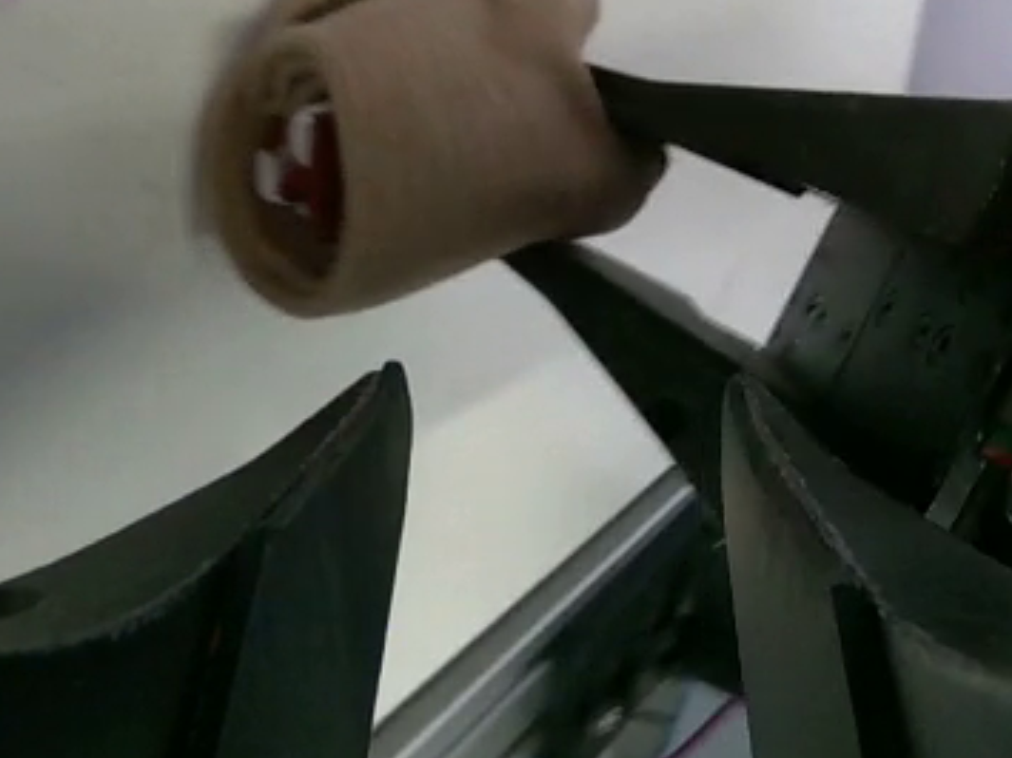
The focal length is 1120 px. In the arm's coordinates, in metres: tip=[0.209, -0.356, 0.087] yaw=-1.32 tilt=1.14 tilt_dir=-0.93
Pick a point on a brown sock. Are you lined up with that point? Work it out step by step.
Brown sock: pixel (483, 152)
Where the gripper would land if it went straight down: (266, 303)
Error right in the picture ≈ 0.033 m
Error up in the picture ≈ 0.016 m
Picture right, in the arm's axes = (cos(yaw), sin(yaw)) = (cos(-1.32), sin(-1.32)) = (0.248, -0.969)
Picture up, in the arm's axes = (-sin(yaw), cos(yaw)) = (0.969, 0.248)
Move = error right · picture right + error up · picture up = 0.033 · (0.248, -0.969) + 0.016 · (0.969, 0.248) = (0.024, -0.028) m
New position = tip + move = (0.209, -0.356) + (0.024, -0.028) = (0.233, -0.384) m
Distance to move = √(0.024² + (-0.028)²) = 0.037 m
Lined up (within 0.02 m)? 0.037 ≥ 0.02, so no
